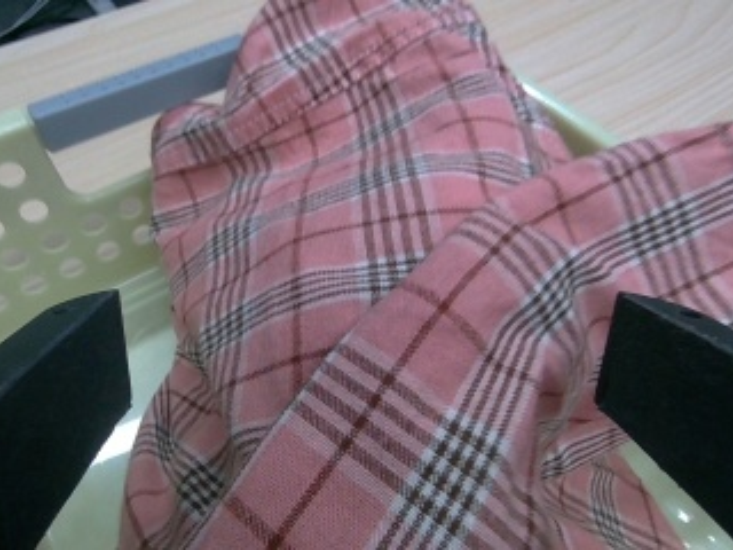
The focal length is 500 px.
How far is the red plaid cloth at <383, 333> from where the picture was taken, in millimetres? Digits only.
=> 89
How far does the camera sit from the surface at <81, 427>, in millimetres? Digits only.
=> 72
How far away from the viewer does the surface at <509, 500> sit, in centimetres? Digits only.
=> 8.0
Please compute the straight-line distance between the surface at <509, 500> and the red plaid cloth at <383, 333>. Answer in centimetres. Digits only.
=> 3.3
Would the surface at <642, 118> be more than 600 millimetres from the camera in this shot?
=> no
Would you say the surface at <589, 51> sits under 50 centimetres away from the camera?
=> yes
